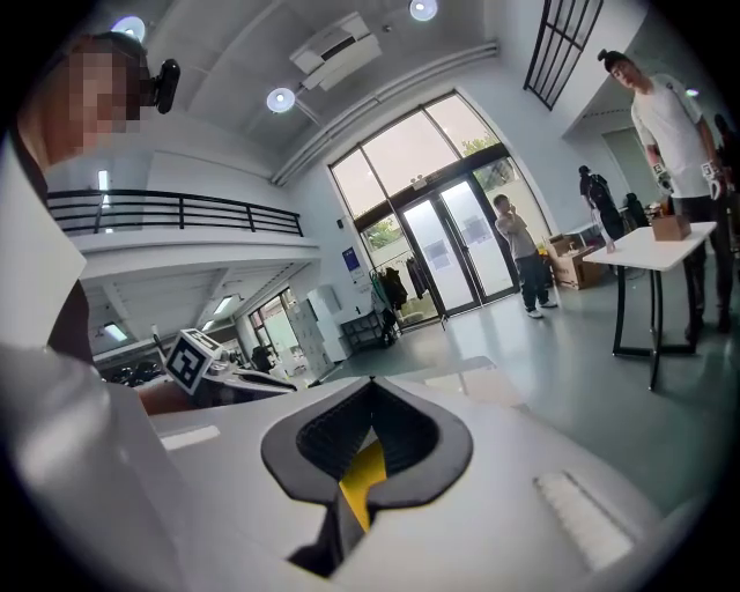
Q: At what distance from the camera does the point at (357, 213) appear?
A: The estimated depth of the point at (357, 213) from the camera is 3.71 m.
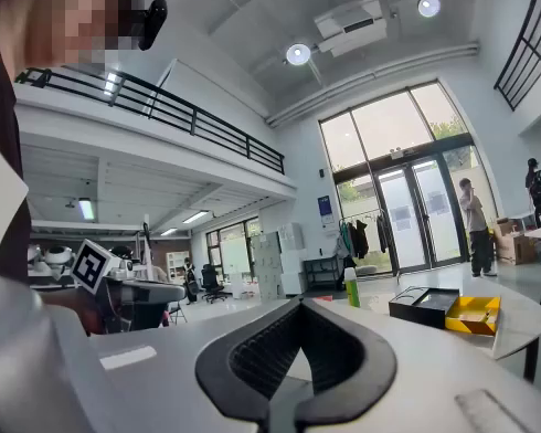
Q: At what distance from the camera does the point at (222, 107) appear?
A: The estimated depth of the point at (222, 107) from the camera is 3.30 m.
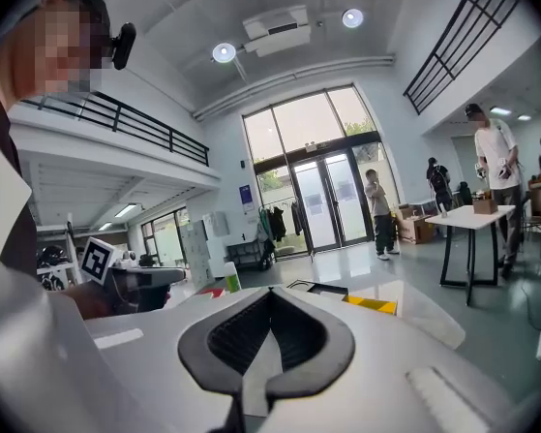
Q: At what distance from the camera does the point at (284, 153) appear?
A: The estimated depth of the point at (284, 153) from the camera is 3.68 m.
